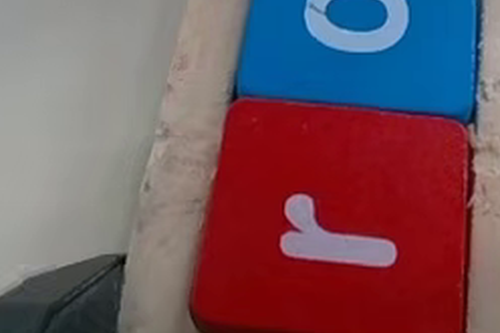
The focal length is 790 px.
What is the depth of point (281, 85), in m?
0.101
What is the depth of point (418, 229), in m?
0.090
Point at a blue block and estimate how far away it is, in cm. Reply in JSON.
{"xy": [361, 19], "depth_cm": 10.6}
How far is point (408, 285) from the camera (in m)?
0.087
